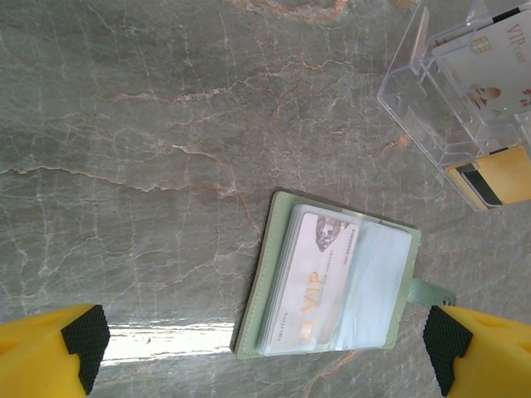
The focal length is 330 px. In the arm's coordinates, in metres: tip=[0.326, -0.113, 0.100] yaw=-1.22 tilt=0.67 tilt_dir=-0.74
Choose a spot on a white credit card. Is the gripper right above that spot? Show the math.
White credit card: pixel (309, 310)
Going straight down, the gripper lands at: (166, 247)
Offset right in the picture ≈ 0.086 m
Offset up in the picture ≈ -0.056 m
Picture right, in the arm's axes = (cos(yaw), sin(yaw)) = (cos(-1.22), sin(-1.22)) = (0.344, -0.939)
Picture up, in the arm's axes = (-sin(yaw), cos(yaw)) = (0.939, 0.344)
Move = offset right · picture right + offset up · picture up = 0.086 · (0.344, -0.939) + (-0.056) · (0.939, 0.344) = (-0.023, -0.100) m
Target = tip + move = (0.326, -0.113) + (-0.023, -0.100) = (0.303, -0.213) m
Distance to move = √((-0.023)² + (-0.100)²) = 0.103 m
Lined up (within 0.02 m)? 0.103 ≥ 0.02, so no
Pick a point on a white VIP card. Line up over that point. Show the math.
White VIP card: pixel (485, 62)
Going straight down, the gripper lands at: (166, 247)
Offset right in the picture ≈ 0.202 m
Offset up in the picture ≈ 0.102 m
Picture right, in the arm's axes = (cos(yaw), sin(yaw)) = (cos(-1.22), sin(-1.22)) = (0.344, -0.939)
Picture up, in the arm's axes = (-sin(yaw), cos(yaw)) = (0.939, 0.344)
Move = offset right · picture right + offset up · picture up = 0.202 · (0.344, -0.939) + 0.102 · (0.939, 0.344) = (0.165, -0.155) m
Target = tip + move = (0.326, -0.113) + (0.165, -0.155) = (0.491, -0.268) m
Distance to move = √(0.165² + (-0.155)²) = 0.226 m
Already lined up (within 0.02 m)? 0.226 ≥ 0.02, so no
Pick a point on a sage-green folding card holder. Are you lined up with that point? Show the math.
Sage-green folding card holder: pixel (416, 290)
Going straight down, the gripper lands at: (166, 247)
Offset right in the picture ≈ 0.215 m
Offset up in the picture ≈ -0.079 m
Picture right, in the arm's axes = (cos(yaw), sin(yaw)) = (cos(-1.22), sin(-1.22)) = (0.344, -0.939)
Picture up, in the arm's axes = (-sin(yaw), cos(yaw)) = (0.939, 0.344)
Move = offset right · picture right + offset up · picture up = 0.215 · (0.344, -0.939) + (-0.079) · (0.939, 0.344) = (0.000, -0.229) m
Target = tip + move = (0.326, -0.113) + (0.000, -0.229) = (0.326, -0.342) m
Distance to move = √(0.000² + (-0.229)²) = 0.229 m
Lined up (within 0.02 m)? 0.229 ≥ 0.02, so no
